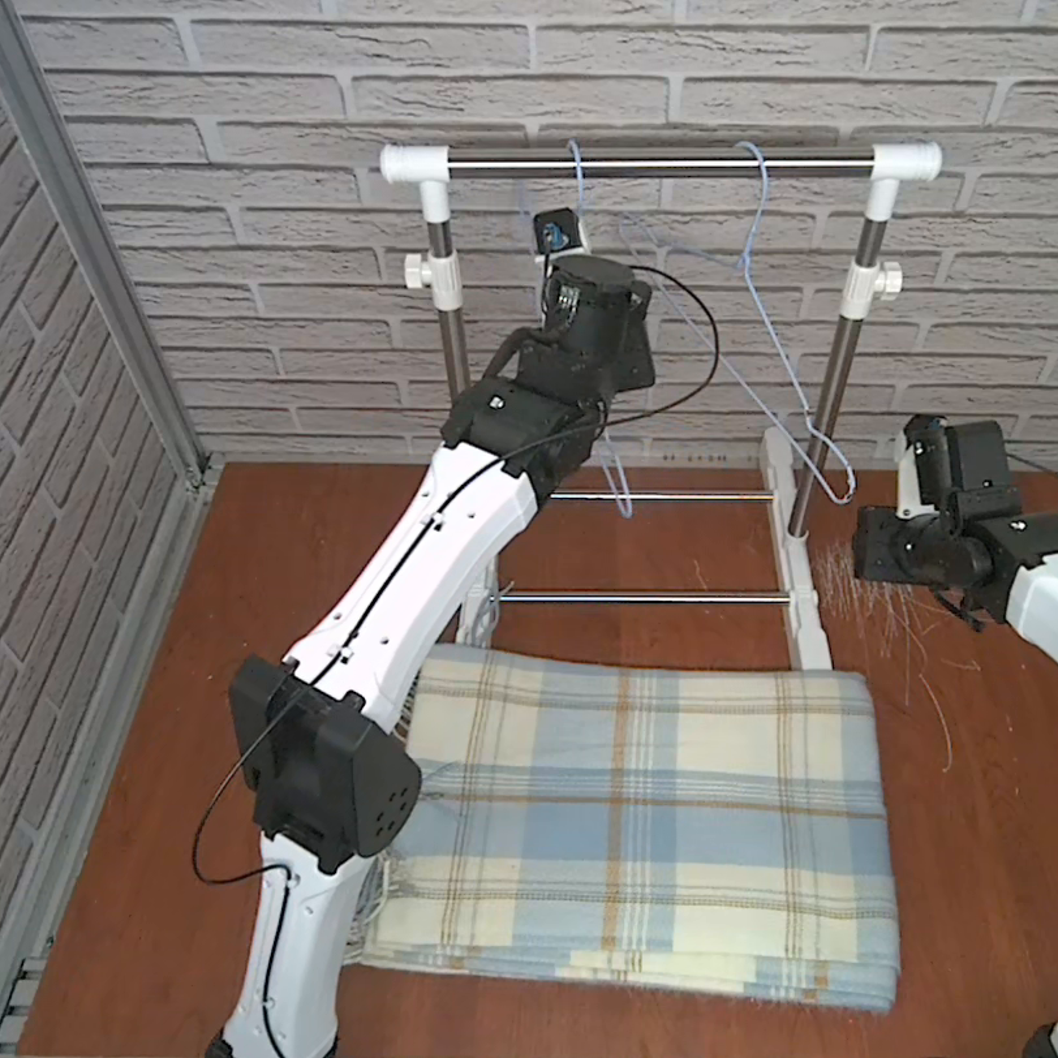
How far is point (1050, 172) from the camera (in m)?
0.963
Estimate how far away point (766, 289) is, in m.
1.066
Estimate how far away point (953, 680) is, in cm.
103.5
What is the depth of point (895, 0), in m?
0.836
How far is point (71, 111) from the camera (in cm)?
91.7
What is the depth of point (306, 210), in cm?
99.3
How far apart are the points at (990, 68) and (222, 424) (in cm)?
96.4
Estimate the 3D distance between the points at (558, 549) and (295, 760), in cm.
60.6
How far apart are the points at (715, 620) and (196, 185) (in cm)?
72.1
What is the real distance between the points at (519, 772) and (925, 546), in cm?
43.4
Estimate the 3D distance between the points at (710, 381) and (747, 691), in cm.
41.7
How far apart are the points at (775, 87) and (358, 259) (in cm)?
47.0
